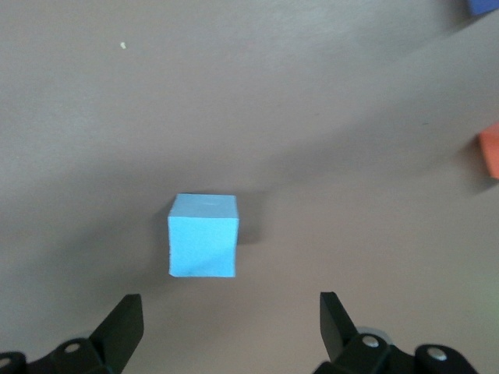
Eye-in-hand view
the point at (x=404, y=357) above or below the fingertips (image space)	below
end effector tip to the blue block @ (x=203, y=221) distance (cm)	10.0
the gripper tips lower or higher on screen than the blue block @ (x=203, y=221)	lower
